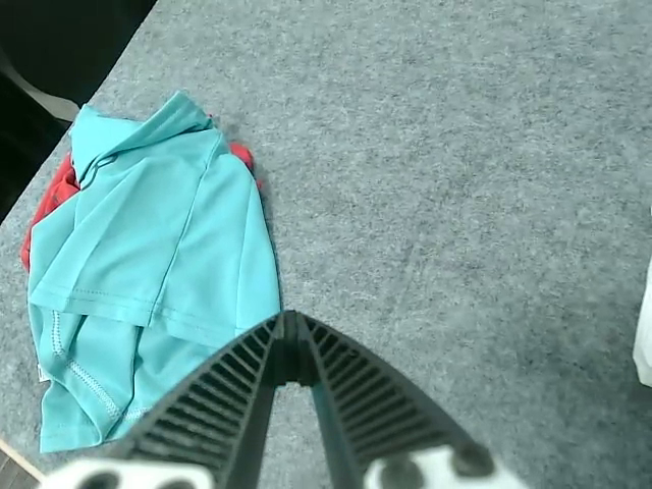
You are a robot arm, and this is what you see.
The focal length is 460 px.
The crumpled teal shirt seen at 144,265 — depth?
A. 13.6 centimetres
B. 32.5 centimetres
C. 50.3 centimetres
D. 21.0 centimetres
B.

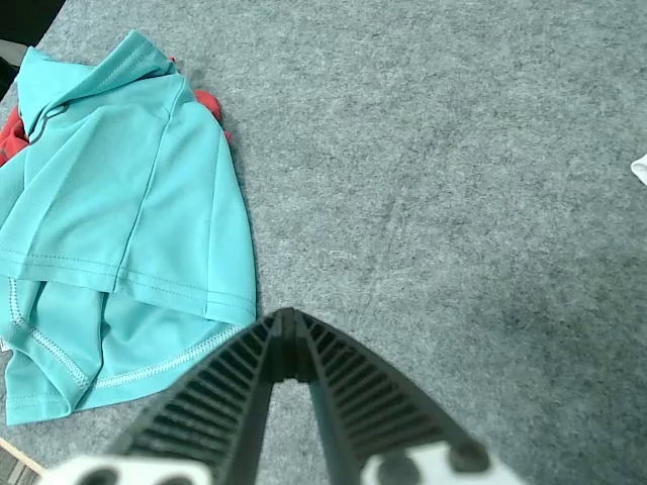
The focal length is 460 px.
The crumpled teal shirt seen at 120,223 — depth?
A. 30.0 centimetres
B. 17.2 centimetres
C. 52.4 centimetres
A.

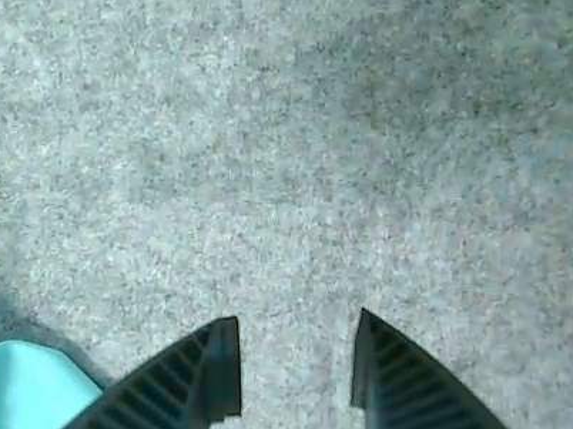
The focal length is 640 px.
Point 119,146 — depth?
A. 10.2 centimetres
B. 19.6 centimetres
B.

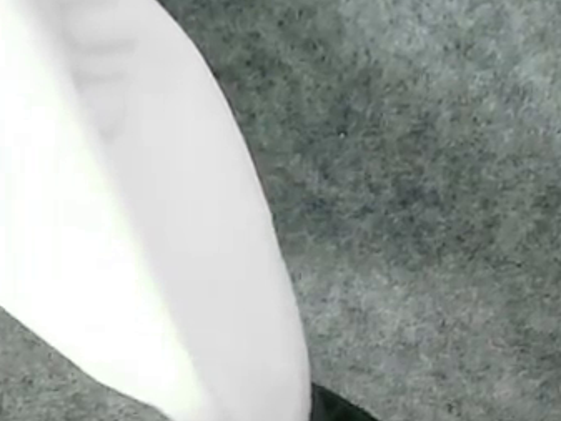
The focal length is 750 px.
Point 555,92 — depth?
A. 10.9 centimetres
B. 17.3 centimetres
B.

